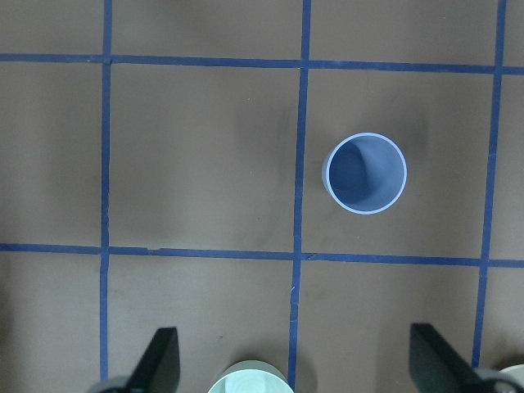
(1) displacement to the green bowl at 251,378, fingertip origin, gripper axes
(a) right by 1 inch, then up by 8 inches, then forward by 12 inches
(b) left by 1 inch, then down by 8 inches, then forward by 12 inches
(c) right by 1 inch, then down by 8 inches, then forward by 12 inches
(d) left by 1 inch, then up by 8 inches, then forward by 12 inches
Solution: b
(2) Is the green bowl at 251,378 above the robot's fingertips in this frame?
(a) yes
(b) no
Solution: b
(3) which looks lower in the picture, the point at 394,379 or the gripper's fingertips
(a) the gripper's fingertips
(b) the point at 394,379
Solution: b
